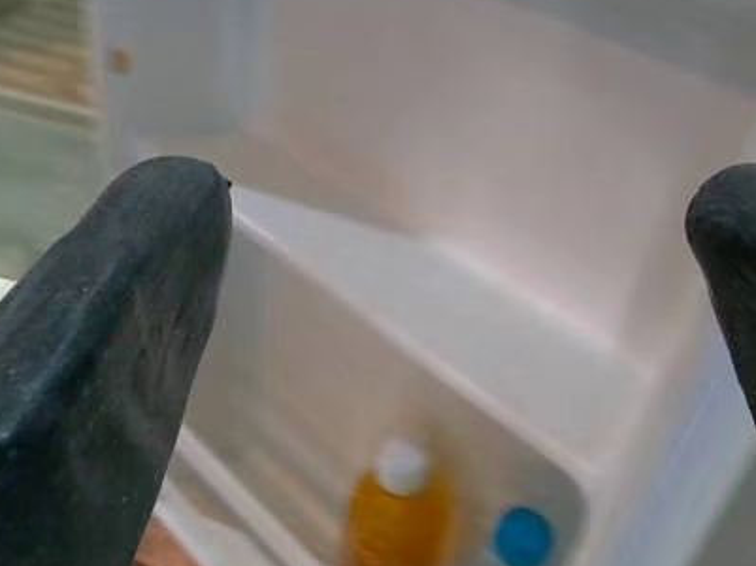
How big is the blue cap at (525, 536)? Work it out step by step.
Physical span ≈ 3.0 cm
Edge pixels: (501, 560), (544, 518)
Span in the image = √((544 - 501)² + (560 - 518)²) = 60 px
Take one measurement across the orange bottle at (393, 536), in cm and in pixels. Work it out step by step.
Physical span ≈ 6.3 cm
Edge pixels: (346, 529), (450, 546)
Span in the image = √((450 - 346)² + (546 - 529)²) = 105 px
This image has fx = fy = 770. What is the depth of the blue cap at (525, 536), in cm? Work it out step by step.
Depth = focal length × physical span / span in the image = 770 × 3.0 / 60 = 38.5 cm
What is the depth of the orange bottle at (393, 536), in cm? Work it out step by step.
Depth = focal length × physical span / span in the image = 770 × 6.3 / 105 = 46.2 cm
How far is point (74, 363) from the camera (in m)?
0.06
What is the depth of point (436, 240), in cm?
39.1
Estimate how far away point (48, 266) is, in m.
0.07
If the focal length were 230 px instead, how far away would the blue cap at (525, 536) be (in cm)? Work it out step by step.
Depth = focal length × physical span / span in the image = 230 × 3.0 / 60 = 11.5 cm
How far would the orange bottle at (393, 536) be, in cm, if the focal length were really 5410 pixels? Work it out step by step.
Depth = focal length × physical span / span in the image = 5410 × 6.3 / 105 = 324.6 cm
